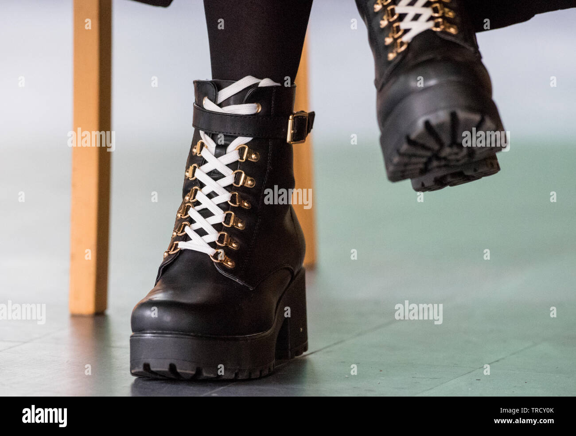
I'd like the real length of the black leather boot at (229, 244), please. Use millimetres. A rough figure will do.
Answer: Lengthwise, the black leather boot at (229, 244) comes in at around 248mm.
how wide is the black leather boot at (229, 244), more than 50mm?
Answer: Yes
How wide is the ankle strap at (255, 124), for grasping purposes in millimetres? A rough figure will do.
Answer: The width of the ankle strap at (255, 124) is 18mm.
